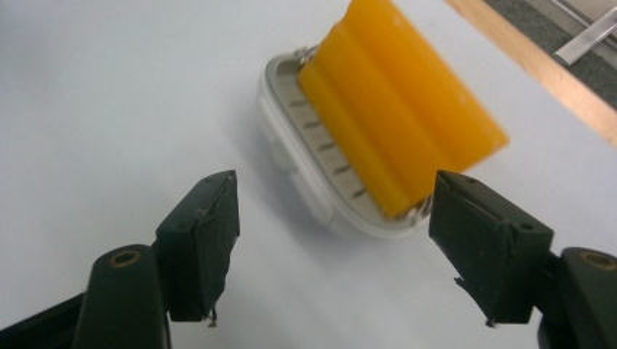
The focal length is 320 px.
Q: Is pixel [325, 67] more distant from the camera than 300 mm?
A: no
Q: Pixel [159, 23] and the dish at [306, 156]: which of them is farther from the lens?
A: Looking at pixel [159, 23] and the dish at [306, 156], the one further back is pixel [159, 23].
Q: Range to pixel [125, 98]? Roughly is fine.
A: The distance between the lens and pixel [125, 98] is 229 mm.
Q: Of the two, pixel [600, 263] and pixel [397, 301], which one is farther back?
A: In terms of distance to the camera, between pixel [600, 263] and pixel [397, 301] the larger belongs to pixel [397, 301].
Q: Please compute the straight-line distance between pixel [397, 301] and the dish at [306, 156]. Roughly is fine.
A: Going straight from pixel [397, 301] to the dish at [306, 156] covers 107 mm.
